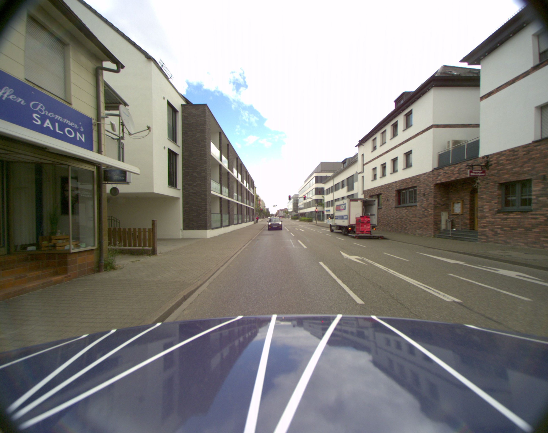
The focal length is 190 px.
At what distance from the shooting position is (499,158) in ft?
28.5

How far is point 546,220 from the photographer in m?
7.20

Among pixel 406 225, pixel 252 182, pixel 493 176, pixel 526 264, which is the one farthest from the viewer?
pixel 252 182

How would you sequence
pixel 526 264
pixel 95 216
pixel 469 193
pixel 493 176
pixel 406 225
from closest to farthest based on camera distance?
pixel 95 216 → pixel 526 264 → pixel 493 176 → pixel 469 193 → pixel 406 225

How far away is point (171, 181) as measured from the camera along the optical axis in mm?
12519

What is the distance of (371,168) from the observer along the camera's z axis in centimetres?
2000

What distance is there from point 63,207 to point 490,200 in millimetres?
15573

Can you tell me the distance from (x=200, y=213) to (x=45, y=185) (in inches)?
336

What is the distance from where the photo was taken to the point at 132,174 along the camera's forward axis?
4742mm

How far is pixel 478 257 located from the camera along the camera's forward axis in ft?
24.3

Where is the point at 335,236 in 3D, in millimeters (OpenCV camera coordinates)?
(5034, 1461, 16053)

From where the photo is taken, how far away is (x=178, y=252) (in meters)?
8.85

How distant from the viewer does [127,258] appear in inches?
290

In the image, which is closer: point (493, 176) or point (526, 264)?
point (526, 264)

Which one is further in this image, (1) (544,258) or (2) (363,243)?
(2) (363,243)

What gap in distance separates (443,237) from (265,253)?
11030 millimetres

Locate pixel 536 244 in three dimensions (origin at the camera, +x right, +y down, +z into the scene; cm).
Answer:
(1020, 102, 752)

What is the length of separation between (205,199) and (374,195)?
633 inches

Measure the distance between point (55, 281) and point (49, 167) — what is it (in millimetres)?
2452

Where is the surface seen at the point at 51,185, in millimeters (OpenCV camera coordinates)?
(-5764, -864, 4969)

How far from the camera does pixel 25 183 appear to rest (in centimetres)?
444

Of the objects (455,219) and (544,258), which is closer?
(544,258)

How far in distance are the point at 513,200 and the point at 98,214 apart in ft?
53.1
